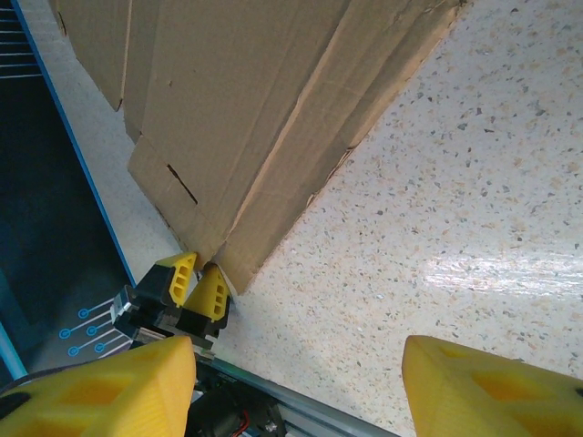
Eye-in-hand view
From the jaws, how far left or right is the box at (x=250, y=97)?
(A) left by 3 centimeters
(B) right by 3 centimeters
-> A
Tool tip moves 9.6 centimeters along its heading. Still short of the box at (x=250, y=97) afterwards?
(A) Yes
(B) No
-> A
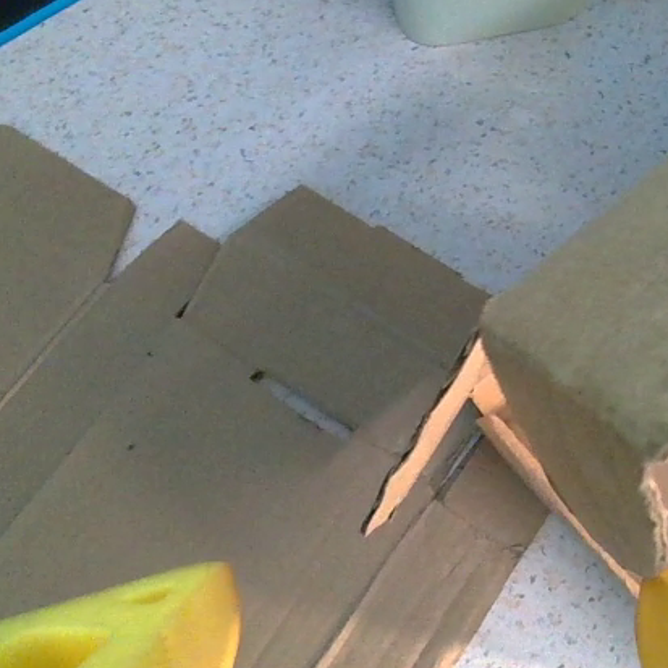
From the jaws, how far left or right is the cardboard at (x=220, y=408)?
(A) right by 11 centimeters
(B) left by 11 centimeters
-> B
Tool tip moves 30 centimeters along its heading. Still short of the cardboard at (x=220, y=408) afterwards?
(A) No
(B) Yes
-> A
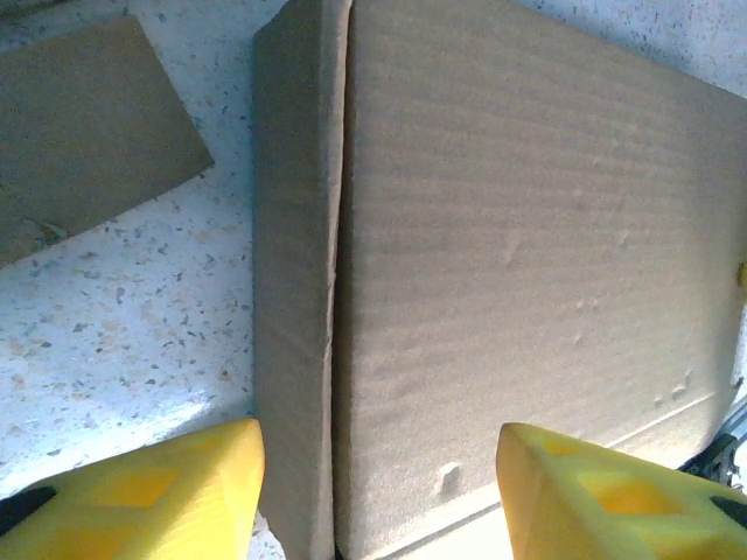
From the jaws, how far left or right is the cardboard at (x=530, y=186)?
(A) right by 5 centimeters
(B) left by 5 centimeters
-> A
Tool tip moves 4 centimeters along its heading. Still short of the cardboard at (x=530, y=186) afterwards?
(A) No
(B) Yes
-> B
